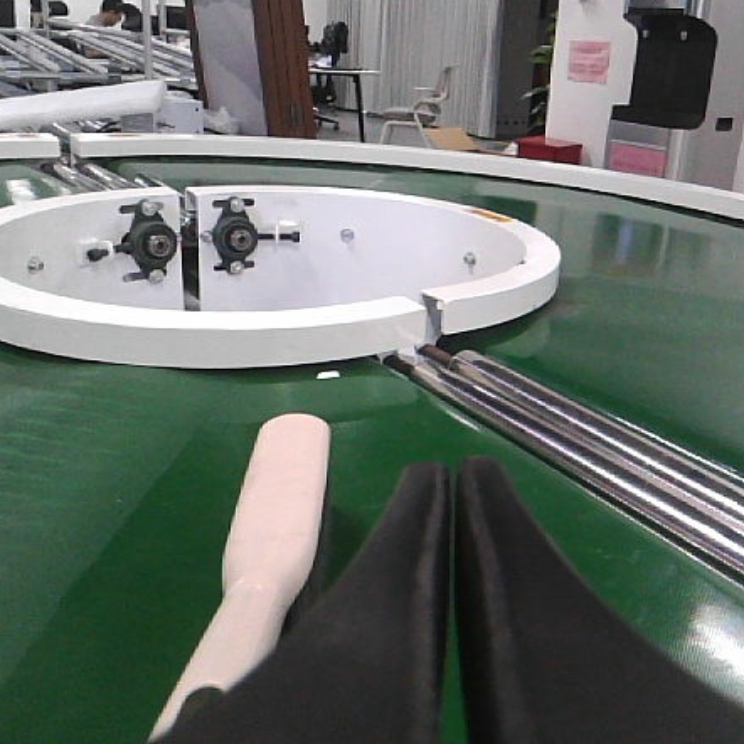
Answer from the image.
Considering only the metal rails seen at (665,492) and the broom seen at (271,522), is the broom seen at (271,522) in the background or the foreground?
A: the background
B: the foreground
B
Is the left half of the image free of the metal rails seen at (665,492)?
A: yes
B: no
A
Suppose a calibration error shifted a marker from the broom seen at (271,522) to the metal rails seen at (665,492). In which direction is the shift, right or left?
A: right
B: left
A
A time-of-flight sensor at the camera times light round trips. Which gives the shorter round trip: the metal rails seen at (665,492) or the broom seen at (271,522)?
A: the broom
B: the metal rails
A
